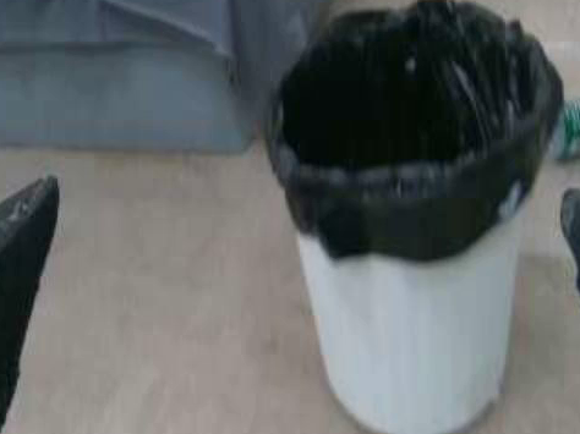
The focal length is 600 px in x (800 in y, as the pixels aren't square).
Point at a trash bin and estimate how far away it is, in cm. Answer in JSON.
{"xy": [410, 126], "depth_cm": 65.8}
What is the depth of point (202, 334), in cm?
77.4
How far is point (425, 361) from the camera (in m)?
0.534
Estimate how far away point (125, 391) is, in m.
0.740
